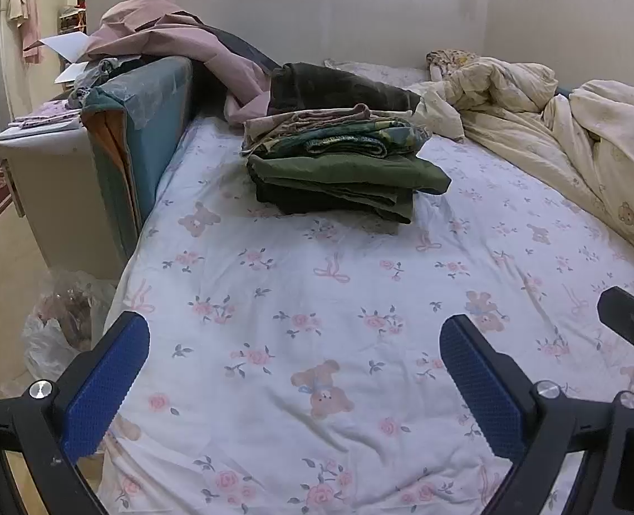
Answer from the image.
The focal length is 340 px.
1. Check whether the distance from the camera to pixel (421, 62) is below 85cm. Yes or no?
no
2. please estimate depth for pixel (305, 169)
Measured from the camera, pixel (305, 169) is 0.489m away.
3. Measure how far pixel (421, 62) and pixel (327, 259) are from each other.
The distance of pixel (421, 62) from pixel (327, 259) is about 1.550m.
